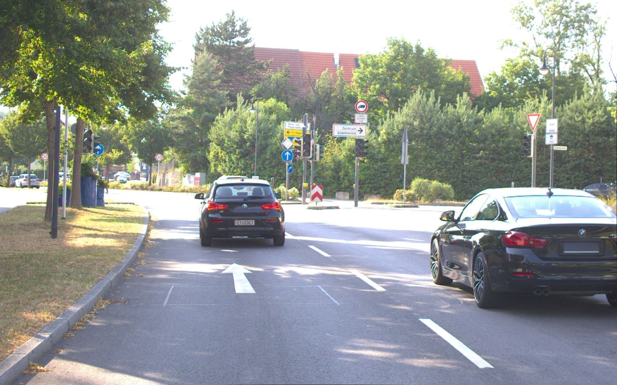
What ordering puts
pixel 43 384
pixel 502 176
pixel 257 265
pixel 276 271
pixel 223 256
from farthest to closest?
1. pixel 502 176
2. pixel 223 256
3. pixel 257 265
4. pixel 276 271
5. pixel 43 384

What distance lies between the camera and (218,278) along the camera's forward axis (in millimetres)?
16169

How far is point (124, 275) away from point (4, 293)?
2891 millimetres

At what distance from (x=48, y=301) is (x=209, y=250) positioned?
32.2 feet

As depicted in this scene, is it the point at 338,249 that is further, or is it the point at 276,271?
the point at 338,249

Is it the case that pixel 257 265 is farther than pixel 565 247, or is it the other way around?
pixel 257 265

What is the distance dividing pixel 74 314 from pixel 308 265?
7.97 meters

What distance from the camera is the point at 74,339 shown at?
10133 mm

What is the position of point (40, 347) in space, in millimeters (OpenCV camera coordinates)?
(-2167, 1288, 8973)

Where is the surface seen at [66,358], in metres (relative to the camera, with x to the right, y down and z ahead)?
(-1.99, 1.40, 9.10)

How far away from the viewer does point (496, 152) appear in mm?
70135

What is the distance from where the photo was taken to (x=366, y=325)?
36.9ft

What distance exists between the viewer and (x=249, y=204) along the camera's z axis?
22605 millimetres

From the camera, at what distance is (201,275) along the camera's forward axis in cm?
1677

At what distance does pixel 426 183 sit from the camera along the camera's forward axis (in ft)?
199

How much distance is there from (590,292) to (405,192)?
50.1 metres

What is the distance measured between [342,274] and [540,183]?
53005 millimetres

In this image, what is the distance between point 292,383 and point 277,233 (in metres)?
14.3

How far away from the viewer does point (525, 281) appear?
37.4 feet

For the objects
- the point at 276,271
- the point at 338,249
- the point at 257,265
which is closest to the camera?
the point at 276,271

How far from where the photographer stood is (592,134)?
65.8m

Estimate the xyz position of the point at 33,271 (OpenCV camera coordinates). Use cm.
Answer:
(-383, 116, 1545)

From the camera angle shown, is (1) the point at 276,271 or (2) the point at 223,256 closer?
(1) the point at 276,271
